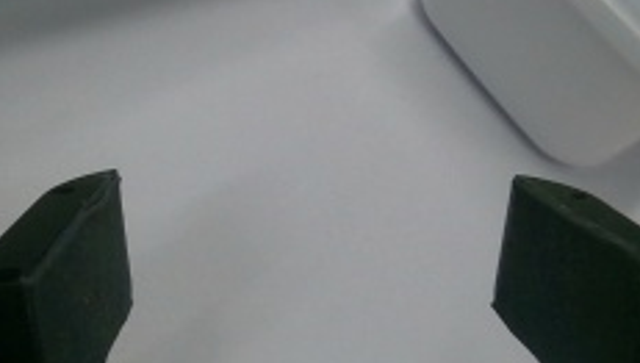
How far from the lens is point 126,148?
178 mm

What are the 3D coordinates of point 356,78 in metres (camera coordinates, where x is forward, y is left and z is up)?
(0.244, -0.014, 0.040)

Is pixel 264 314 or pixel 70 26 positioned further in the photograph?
pixel 70 26

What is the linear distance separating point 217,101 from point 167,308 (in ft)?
0.259

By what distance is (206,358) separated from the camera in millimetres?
152

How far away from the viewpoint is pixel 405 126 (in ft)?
0.791

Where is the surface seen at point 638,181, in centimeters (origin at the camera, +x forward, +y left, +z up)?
(29.5, -14.9, -0.1)

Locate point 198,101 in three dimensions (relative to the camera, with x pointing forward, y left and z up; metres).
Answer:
(0.201, 0.041, 0.027)

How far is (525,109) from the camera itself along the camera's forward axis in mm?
266

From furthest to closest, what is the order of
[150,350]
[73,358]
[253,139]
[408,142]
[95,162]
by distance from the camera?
[408,142] > [253,139] > [95,162] > [150,350] > [73,358]

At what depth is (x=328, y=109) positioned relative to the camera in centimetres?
22.7

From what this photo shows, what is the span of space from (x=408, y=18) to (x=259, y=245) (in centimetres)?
15.2

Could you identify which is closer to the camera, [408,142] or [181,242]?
[181,242]

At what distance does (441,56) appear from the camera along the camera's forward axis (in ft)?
0.914

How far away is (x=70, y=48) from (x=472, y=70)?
6.79 inches

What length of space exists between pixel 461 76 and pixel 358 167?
0.289ft

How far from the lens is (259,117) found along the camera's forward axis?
20.9 cm

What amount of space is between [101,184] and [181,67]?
0.385ft

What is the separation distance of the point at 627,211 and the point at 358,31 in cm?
14.3

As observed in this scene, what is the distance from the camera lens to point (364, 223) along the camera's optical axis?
20.3cm

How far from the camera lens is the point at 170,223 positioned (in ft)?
0.557

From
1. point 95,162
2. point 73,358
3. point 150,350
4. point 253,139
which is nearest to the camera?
point 73,358
